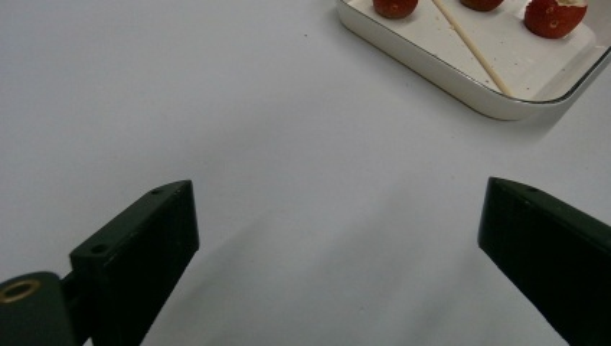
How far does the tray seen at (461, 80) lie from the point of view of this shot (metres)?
0.15 metres
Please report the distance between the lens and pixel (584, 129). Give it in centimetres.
16 centimetres
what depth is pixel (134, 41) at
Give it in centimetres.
19 centimetres
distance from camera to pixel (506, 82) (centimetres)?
18 centimetres
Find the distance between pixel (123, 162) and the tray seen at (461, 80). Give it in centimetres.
16 centimetres
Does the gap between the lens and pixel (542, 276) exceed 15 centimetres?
nope
